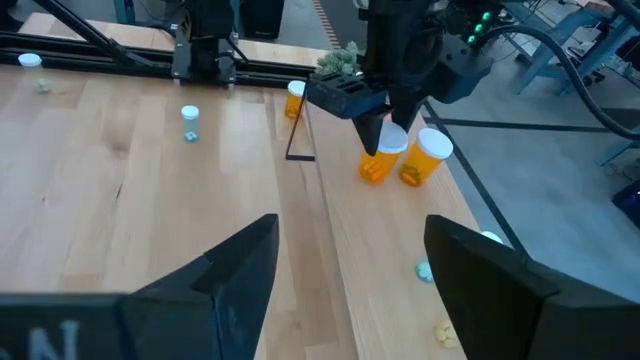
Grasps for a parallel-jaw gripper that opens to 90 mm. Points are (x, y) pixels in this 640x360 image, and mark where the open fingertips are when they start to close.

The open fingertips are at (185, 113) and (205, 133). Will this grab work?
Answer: Yes

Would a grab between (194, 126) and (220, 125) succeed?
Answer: No

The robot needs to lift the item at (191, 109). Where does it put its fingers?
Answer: [[177, 124], [204, 125]]

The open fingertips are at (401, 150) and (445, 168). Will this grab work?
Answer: Yes

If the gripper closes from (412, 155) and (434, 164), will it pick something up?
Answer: No

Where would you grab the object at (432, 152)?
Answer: [[402, 143], [447, 171]]

